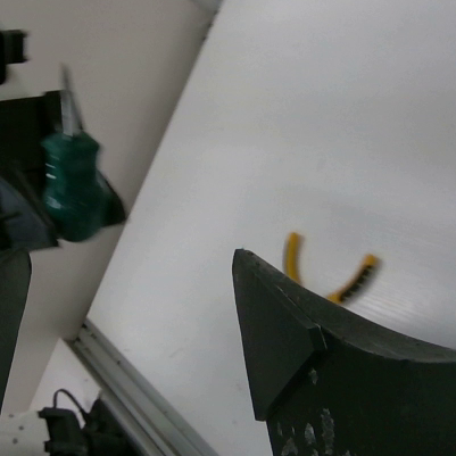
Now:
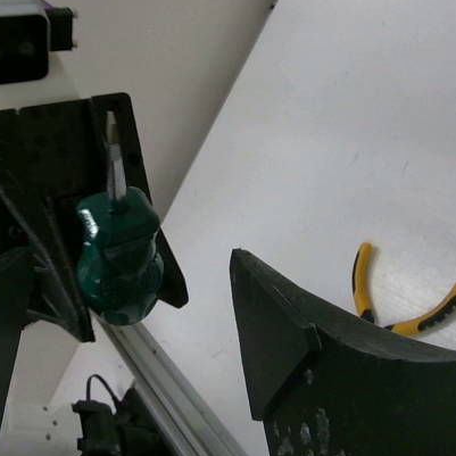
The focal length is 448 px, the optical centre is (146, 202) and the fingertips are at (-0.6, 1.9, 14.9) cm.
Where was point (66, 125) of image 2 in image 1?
[24, 117]
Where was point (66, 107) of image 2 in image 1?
[23, 103]
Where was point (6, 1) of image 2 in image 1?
out of view
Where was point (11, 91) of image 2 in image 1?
out of view
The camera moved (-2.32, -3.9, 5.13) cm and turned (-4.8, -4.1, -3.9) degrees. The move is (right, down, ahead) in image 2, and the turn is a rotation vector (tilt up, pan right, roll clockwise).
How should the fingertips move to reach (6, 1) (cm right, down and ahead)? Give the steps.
Match in image 1: out of view, so can't triangulate
Depth by eye ≈ 22.5 cm
Right of the camera = (x - centre x) · depth / focal length = (6 - 146) · 22.5 / 448 = -7.0 cm
Down from the camera = (y - centre y) · depth / focal length = (1 - 202) · 22.5 / 448 = -10.1 cm
From the fingertips = (right, down, depth) - fingertips = (-7.0, -10.1, 22.5) - (-0.6, 1.9, 14.9) = (-6.4, -12.0, 7.6) cm
Would the fingertips close on that exact spot? no
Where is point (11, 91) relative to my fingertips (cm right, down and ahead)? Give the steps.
Match in image 1: out of view, so can't triangulate
Depth by eye ≈ 24.2 cm
Right of the camera = (x - centre x) · depth / focal length = (11 - 146) · 24.2 / 448 = -7.3 cm
Down from the camera = (y - centre y) · depth / focal length = (91 - 202) · 24.2 / 448 = -6.0 cm
From the fingertips = (right, down, depth) - fingertips = (-7.3, -6.0, 24.2) - (-0.6, 1.9, 14.9) = (-6.7, -7.9, 9.3) cm
Would the fingertips close on that exact spot? no
